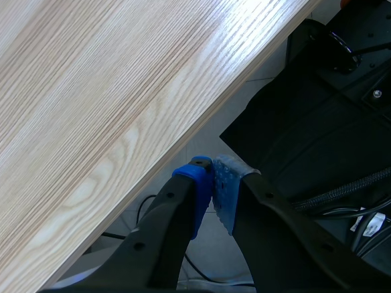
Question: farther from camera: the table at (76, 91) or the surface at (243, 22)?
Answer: table at (76, 91)

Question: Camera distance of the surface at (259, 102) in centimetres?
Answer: 39.6

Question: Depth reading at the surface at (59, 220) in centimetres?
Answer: 20.7

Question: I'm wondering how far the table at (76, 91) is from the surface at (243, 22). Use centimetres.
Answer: 14.4

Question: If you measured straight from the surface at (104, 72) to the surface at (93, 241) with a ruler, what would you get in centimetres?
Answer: 13.6

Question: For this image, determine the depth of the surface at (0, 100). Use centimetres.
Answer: 25.3

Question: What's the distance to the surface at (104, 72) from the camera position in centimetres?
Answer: 21.4

